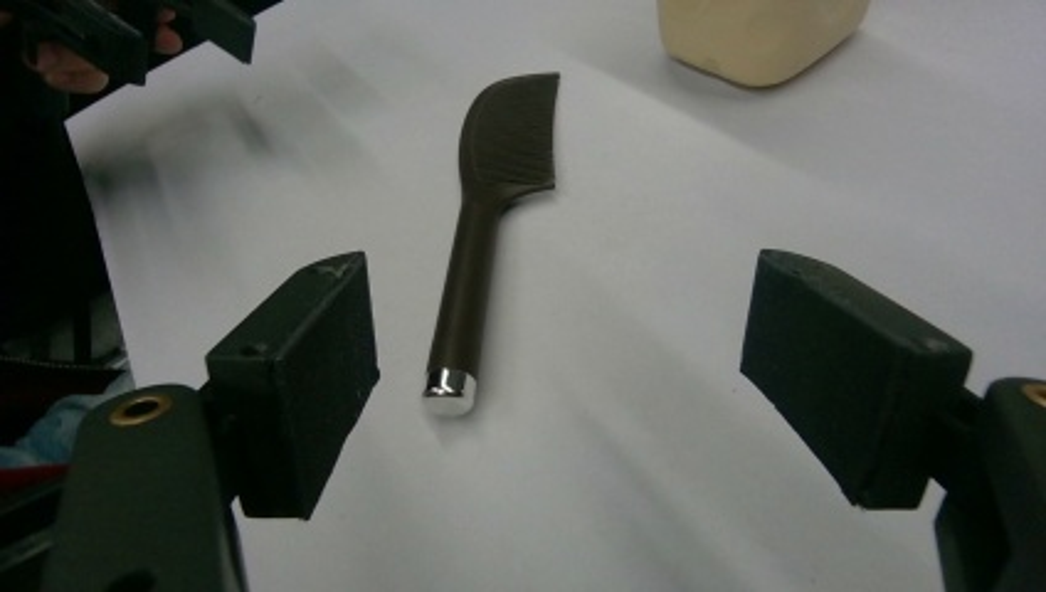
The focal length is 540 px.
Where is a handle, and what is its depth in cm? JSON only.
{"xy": [467, 289], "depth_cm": 21.2}
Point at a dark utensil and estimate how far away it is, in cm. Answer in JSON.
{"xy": [506, 131], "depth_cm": 28.9}
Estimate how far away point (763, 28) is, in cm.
23.7
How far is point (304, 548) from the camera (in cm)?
18.4
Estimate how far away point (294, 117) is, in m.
0.364
